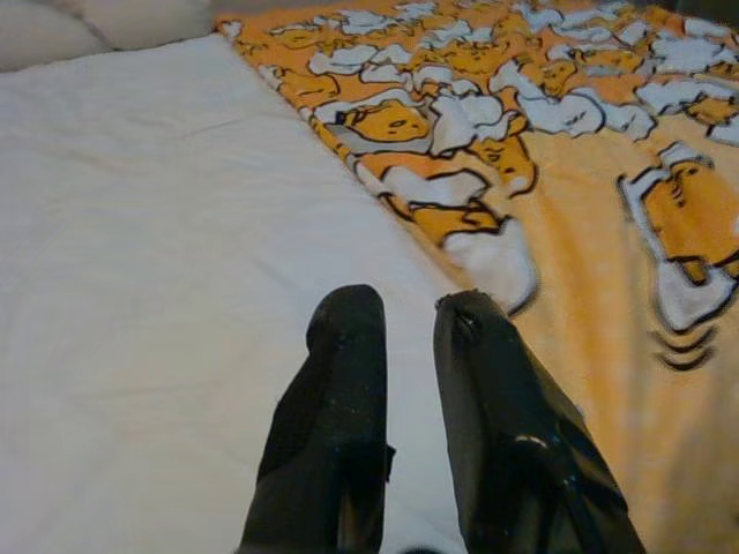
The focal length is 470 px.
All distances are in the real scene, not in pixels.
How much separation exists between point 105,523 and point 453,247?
0.316 metres

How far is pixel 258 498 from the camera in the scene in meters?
0.059

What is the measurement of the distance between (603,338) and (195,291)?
0.315m

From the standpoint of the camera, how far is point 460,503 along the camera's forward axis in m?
0.075

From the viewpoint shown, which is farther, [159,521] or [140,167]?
[140,167]

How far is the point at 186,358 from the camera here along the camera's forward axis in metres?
0.332

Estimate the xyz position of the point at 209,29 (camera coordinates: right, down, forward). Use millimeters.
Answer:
(-364, -551, 1033)

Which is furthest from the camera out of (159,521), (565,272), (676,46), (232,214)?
(676,46)

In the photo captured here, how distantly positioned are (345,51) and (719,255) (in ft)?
2.361

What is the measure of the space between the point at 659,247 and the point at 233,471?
1.198 ft

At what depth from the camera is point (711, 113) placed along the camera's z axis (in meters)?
0.546

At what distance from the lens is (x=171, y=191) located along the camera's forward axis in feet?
1.681

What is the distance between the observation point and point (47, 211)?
0.484 m

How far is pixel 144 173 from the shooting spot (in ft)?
1.784

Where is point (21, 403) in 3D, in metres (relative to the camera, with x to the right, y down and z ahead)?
(-0.230, 0.082, 0.306)

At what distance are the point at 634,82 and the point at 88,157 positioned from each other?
72.8 centimetres

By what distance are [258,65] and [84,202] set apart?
1.442 feet

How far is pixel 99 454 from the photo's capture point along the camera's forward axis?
0.915 ft

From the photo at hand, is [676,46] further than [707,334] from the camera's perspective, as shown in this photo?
Yes

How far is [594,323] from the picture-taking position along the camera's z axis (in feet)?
1.121

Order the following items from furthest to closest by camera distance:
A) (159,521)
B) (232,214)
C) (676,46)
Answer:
(676,46), (232,214), (159,521)

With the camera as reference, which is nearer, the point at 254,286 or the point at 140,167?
the point at 254,286

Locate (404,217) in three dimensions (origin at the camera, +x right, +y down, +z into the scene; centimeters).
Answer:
(3.0, -5.9, 46.1)
